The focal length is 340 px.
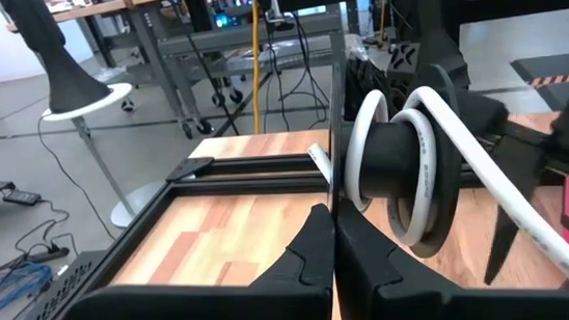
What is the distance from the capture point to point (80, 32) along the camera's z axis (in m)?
3.339

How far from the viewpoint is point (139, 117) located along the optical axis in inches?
125.14

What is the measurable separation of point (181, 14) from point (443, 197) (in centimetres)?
251.6

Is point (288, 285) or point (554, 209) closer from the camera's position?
point (288, 285)

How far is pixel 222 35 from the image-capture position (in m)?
2.081

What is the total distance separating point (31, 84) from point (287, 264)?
5.829m

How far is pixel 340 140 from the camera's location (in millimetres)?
110

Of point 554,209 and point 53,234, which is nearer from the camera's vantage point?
point 554,209

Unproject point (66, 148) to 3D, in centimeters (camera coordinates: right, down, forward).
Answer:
(-184.4, -10.0, 293.9)

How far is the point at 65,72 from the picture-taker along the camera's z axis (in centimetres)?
148.6

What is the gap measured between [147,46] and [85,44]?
5.300 feet

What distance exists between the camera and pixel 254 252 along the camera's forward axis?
39.7 centimetres

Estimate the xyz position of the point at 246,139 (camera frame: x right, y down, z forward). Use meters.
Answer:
(-0.072, -0.039, 0.652)

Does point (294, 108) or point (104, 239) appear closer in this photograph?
point (104, 239)

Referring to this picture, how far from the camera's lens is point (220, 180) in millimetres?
516

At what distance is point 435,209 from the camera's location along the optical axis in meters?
0.106

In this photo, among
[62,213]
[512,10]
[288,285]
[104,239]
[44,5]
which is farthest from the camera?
[62,213]

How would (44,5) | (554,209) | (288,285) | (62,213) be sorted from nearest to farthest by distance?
(288,285) < (554,209) < (44,5) < (62,213)

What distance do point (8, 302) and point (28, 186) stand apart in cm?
122.0

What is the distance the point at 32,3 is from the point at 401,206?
5.625 feet

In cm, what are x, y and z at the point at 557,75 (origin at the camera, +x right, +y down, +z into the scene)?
(178.8, -55.5, 209.1)

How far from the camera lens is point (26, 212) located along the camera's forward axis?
2.152 metres

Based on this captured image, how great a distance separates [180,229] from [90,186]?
212.3cm
